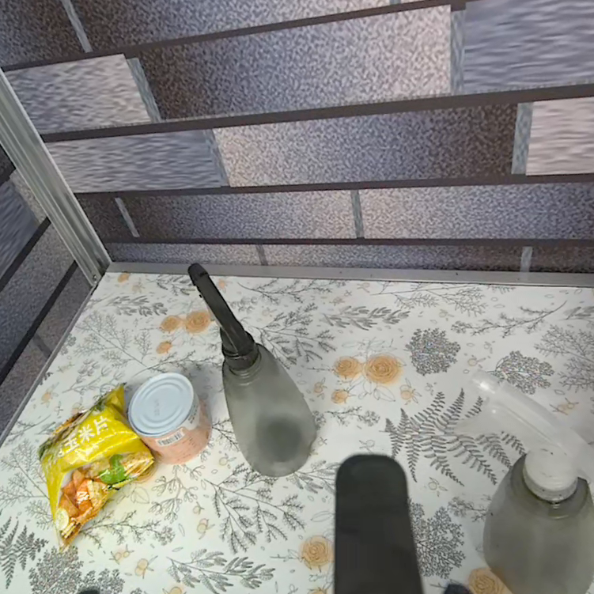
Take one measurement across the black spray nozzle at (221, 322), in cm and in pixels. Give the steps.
True size: about 8.9 cm
Edge pixels: (189, 275), (250, 364)
Size in the image = sqrt((250 - 189)^2 + (364 - 275)^2) = 108 px
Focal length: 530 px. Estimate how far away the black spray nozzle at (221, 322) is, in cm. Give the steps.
Distance from the camera = focal length * true size / size in the image = 530 * 8.9 / 108 = 43.7 cm
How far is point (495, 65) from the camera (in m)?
0.521
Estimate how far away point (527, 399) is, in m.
0.322
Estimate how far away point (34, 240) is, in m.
0.789
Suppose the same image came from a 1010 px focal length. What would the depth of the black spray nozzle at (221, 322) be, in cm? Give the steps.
Distance from the camera = focal length * true size / size in the image = 1010 * 8.9 / 108 = 83.2 cm
